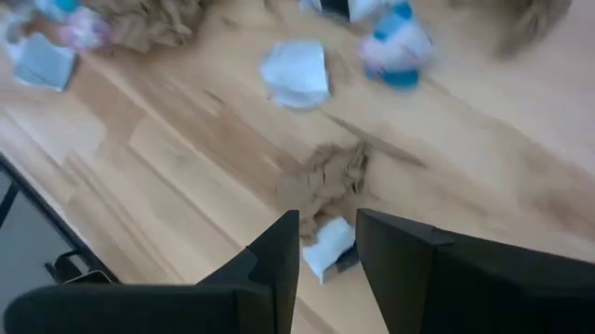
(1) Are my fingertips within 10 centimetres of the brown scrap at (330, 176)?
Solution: no
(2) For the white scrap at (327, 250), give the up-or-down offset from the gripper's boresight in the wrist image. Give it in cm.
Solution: down 10.2 centimetres
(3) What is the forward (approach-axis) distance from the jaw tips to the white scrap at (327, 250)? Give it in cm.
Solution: 12.3 centimetres
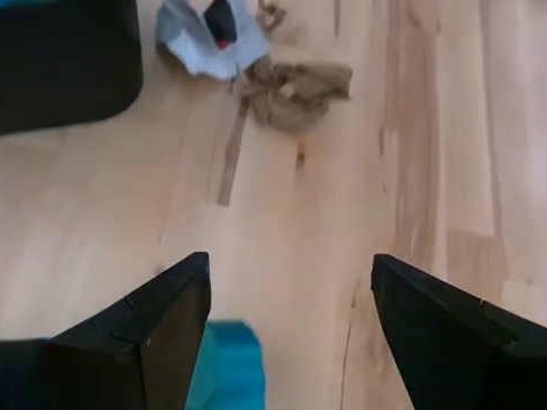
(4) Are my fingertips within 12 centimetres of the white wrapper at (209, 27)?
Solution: no
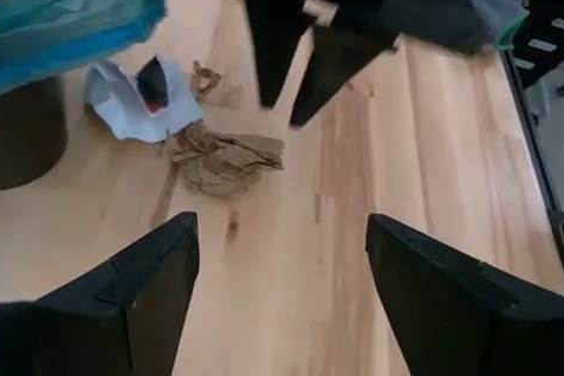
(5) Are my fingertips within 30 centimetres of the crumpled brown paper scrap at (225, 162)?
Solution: yes
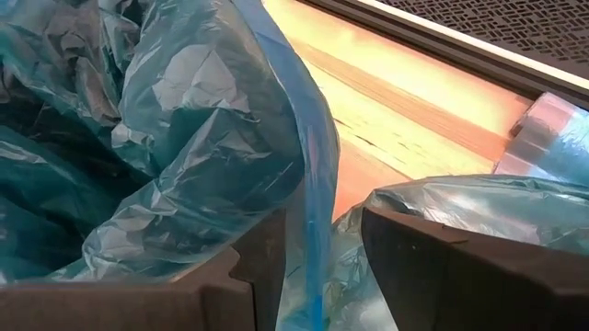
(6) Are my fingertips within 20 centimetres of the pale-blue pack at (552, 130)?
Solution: no
